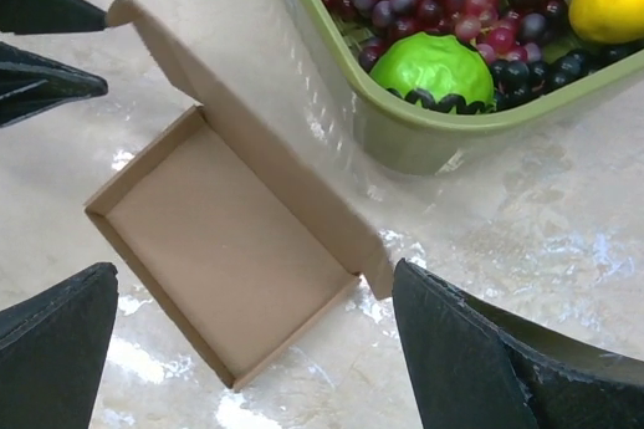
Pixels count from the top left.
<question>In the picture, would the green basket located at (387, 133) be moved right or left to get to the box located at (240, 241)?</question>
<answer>Left</answer>
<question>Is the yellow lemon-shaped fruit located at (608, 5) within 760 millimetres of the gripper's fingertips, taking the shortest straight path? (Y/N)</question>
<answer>Y</answer>
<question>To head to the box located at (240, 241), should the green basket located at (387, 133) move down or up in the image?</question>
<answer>Down</answer>
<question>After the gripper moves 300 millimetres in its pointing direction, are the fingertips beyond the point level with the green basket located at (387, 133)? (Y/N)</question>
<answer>Y</answer>
